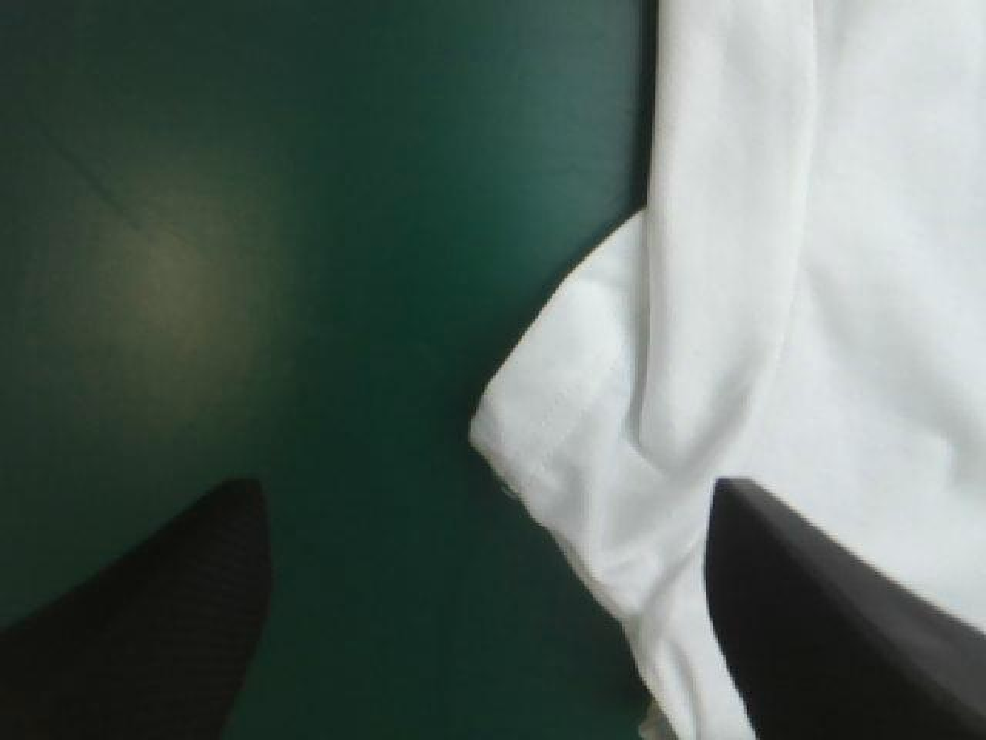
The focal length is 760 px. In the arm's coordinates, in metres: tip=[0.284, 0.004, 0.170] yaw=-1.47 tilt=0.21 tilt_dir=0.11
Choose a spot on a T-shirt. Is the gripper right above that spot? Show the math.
T-shirt: pixel (775, 327)
Where the gripper would land: (492, 415)
Offset right in the image: about 0.073 m
Offset up in the image: about 0.019 m
Image right, in the arm's axes = (cos(yaw), sin(yaw)) = (cos(-1.47), sin(-1.47)) = (0.101, -0.995)
Image up, in the arm's axes = (-sin(yaw), cos(yaw)) = (0.995, 0.101)
Move = offset right * image right + offset up * image up = 0.073 * (0.101, -0.995) + 0.019 * (0.995, 0.101) = (0.026, -0.071) m
Goal = tip + move = (0.284, 0.004) + (0.026, -0.071) = (0.310, -0.067) m
Length of the move = sqrt(0.026^2 + (-0.071)^2) = 0.076 m
Lined up (within 0.02 m)? 0.076 >= 0.02, so no
